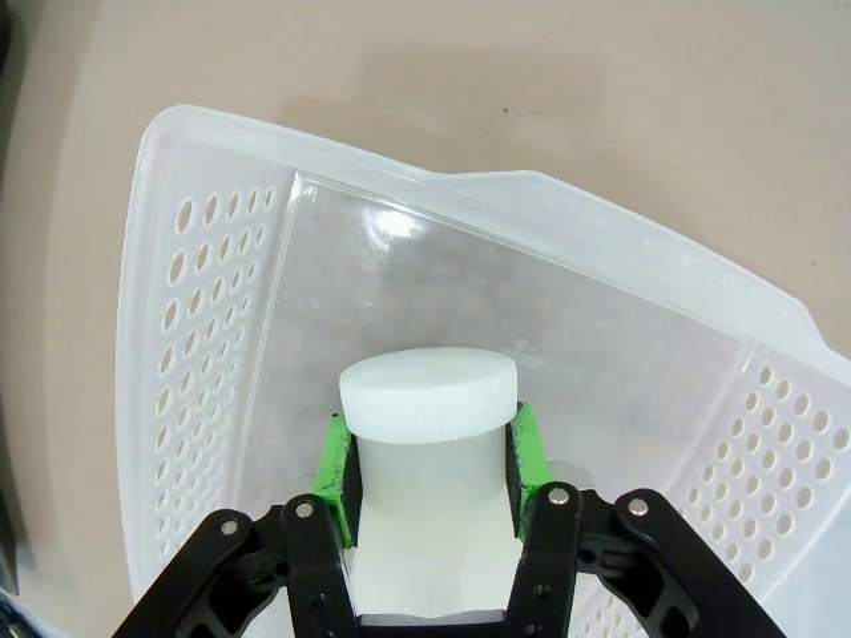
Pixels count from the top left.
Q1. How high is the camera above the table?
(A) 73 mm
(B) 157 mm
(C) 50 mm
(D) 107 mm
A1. B

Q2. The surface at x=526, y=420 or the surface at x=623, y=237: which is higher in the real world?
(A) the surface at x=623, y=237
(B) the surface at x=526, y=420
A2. A

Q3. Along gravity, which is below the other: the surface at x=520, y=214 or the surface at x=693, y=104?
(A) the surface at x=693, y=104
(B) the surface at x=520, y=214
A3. A

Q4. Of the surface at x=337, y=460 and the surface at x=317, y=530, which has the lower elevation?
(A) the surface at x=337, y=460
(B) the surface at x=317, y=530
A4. A

